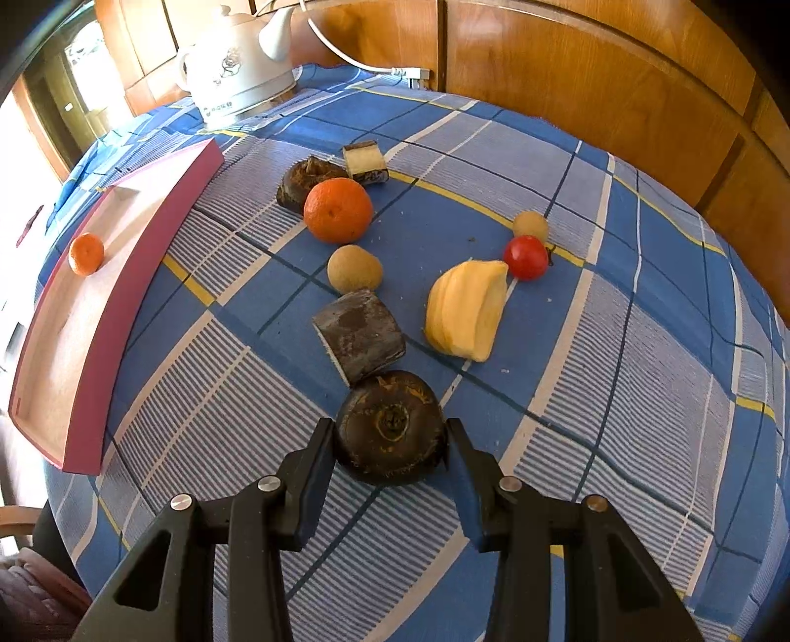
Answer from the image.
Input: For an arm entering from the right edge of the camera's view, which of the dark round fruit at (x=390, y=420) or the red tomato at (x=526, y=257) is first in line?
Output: The red tomato.
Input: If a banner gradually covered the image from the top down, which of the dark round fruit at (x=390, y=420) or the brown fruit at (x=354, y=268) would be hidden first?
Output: The brown fruit.
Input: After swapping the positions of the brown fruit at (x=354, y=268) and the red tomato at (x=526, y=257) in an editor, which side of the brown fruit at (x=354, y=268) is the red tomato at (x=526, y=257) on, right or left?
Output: Left.
